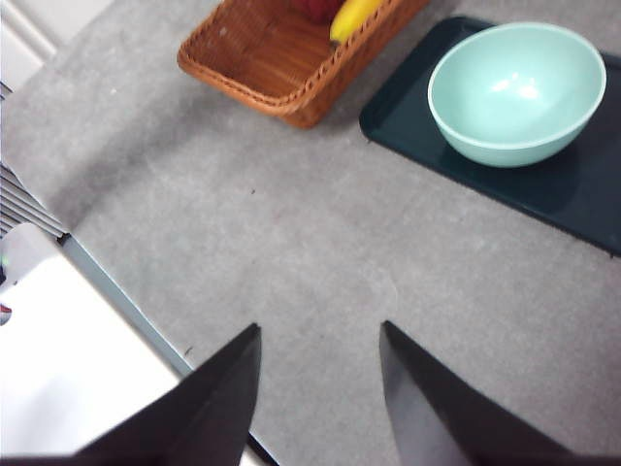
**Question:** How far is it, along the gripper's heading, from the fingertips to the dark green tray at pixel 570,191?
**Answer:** Around 213mm to go.

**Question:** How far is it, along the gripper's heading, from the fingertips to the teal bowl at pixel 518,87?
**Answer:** Around 291mm to go.

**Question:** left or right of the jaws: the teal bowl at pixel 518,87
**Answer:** Easy: right.

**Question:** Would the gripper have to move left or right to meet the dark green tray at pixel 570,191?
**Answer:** For the dark green tray at pixel 570,191, it's right.

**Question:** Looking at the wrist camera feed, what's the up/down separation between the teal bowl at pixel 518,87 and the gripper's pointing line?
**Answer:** Jog 51mm up.

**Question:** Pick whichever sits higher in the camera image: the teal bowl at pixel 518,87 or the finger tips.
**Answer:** The teal bowl at pixel 518,87 is higher in the camera image.

